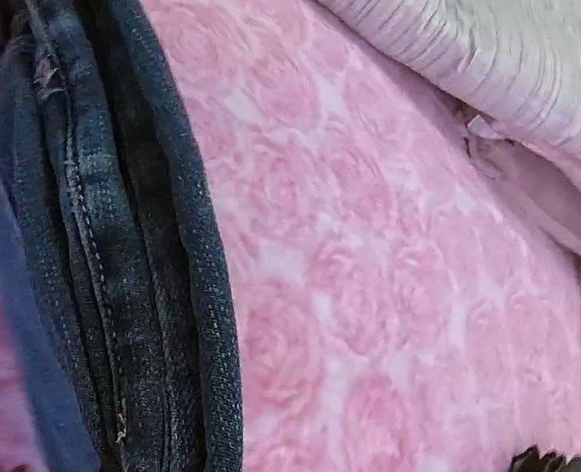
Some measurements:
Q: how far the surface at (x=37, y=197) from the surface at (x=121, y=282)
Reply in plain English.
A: The segment joining the surface at (x=37, y=197) and the surface at (x=121, y=282) has a length of 2.3 cm.
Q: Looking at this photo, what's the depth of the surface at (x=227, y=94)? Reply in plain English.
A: The range from the camera to the surface at (x=227, y=94) is 53.3 cm.
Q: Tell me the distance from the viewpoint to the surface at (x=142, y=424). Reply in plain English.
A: The surface at (x=142, y=424) appears at a camera distance of 8.9 cm.
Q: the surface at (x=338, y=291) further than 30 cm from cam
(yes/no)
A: yes
